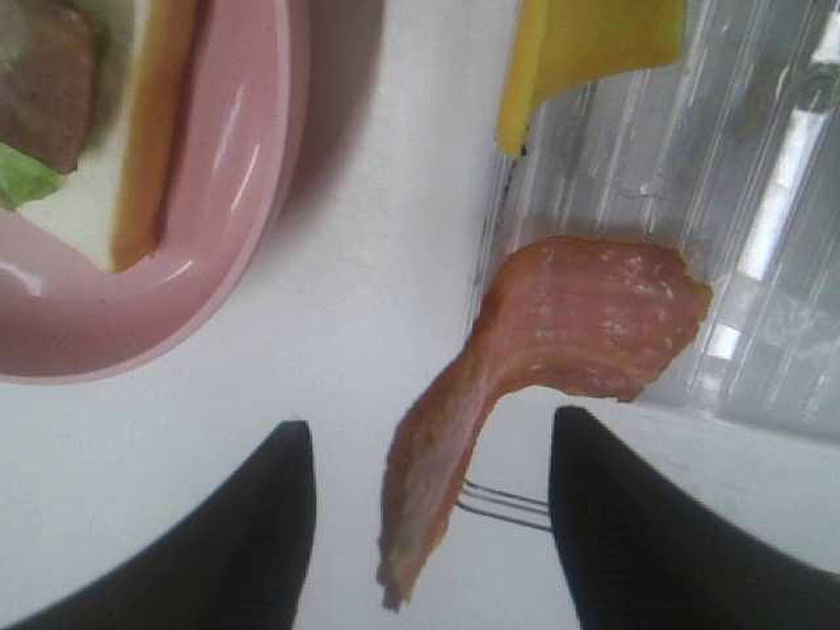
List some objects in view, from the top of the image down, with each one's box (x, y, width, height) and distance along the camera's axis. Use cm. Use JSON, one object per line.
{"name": "yellow plastic object", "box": [497, 0, 188, 156], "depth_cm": 11.6}
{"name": "pink plate", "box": [0, 0, 308, 383], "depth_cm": 21.0}
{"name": "clear plastic container", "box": [469, 0, 371, 444], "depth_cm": 16.3}
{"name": "sandwich", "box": [0, 0, 197, 273], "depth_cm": 15.8}
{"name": "bacon strip", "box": [378, 236, 335, 374], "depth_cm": 17.5}

